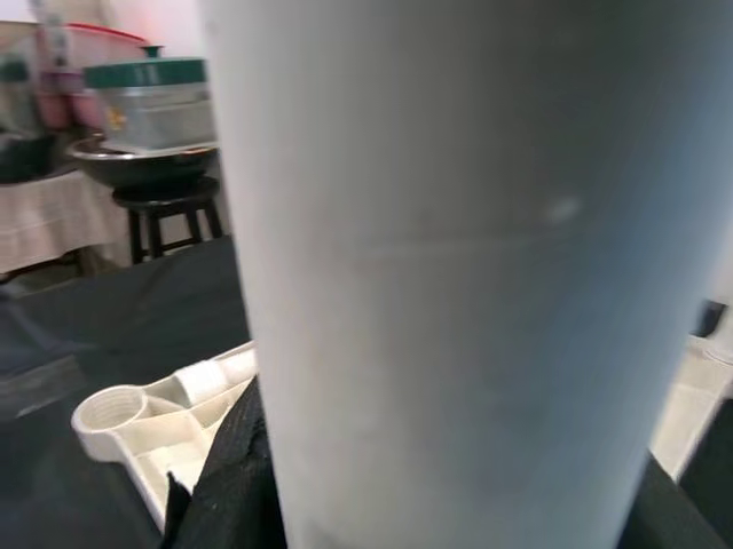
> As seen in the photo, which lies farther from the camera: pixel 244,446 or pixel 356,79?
Looks like pixel 244,446.
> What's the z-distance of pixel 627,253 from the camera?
It's about 4.6 cm away.
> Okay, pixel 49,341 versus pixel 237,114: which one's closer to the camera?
Pixel 237,114 is closer to the camera.
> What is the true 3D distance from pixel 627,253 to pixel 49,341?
Approximately 59.9 cm.
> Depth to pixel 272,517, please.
Its depth is about 6.4 cm.
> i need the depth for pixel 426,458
Estimated at 5.3 cm.
